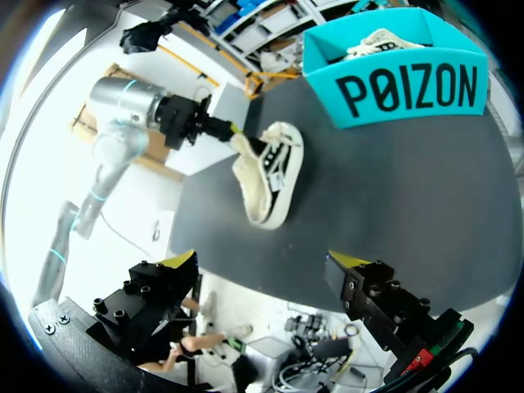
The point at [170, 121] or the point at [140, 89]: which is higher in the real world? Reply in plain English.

It's the point at [140, 89].

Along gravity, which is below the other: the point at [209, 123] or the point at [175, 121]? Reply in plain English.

It's the point at [209, 123].

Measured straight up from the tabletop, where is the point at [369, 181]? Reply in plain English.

Its height is 0 in.

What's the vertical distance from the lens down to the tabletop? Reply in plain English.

It's 12 in up.

